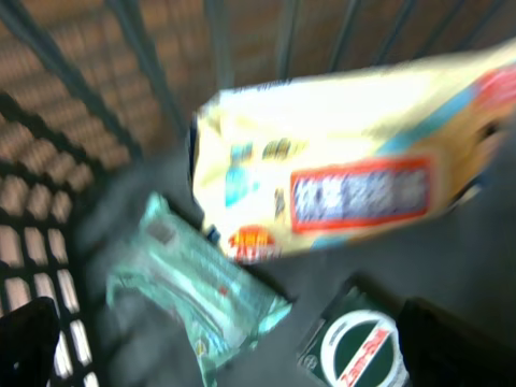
So is the yellow snack bag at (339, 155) left of the fingers, or right of them? -> right
how far is the yellow snack bag in front of gripper along the direction its pointing -> 13.9 cm
